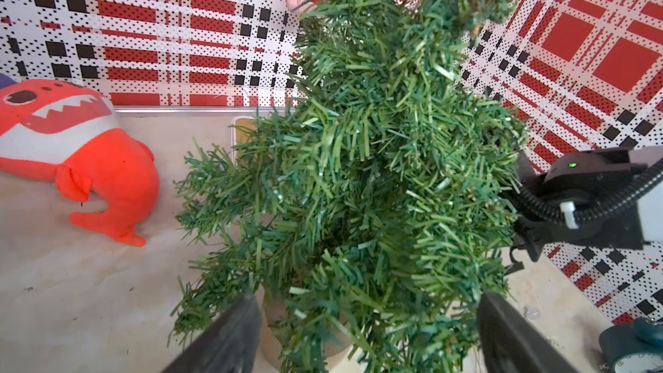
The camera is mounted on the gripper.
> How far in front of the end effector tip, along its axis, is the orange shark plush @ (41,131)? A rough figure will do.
21 centimetres
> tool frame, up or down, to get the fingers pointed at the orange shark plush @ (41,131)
down
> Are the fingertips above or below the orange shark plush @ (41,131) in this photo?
below
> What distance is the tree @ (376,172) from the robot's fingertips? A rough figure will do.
7 centimetres
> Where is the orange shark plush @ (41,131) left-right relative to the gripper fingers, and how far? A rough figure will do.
left: 33 centimetres
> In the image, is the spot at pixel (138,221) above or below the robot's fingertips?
above
